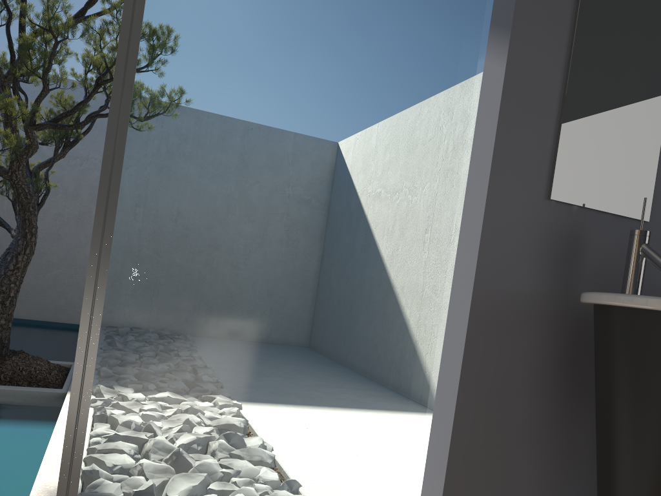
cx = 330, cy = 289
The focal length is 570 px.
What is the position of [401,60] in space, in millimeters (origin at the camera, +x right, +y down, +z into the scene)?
(182, -586, 1460)

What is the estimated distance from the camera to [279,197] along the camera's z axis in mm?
1373

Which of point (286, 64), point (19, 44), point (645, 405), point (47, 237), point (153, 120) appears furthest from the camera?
point (47, 237)

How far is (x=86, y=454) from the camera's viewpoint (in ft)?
4.13

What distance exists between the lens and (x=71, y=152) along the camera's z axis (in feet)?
21.3

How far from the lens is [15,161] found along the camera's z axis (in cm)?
370

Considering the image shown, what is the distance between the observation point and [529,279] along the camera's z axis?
1.50 meters

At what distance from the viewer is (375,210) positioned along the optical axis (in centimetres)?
146

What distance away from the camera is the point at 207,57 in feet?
4.25

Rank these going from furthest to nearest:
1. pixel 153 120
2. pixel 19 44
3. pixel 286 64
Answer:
pixel 19 44 → pixel 286 64 → pixel 153 120

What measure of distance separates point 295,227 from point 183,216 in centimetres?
27

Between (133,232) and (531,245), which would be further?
(531,245)

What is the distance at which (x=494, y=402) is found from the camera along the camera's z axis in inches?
58.6

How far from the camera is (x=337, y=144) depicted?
1.42m

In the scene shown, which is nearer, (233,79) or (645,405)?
(645,405)

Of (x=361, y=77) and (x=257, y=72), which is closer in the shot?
(x=257, y=72)

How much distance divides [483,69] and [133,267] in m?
1.05

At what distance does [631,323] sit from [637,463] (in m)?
0.27

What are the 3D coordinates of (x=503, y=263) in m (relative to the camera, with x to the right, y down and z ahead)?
(0.44, -0.07, 1.47)

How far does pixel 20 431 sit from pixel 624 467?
9.12ft

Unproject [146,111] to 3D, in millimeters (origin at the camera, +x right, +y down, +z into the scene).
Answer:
(-405, -392, 1258)

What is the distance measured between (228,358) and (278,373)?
5.1 inches

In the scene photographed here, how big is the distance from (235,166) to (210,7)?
36 cm
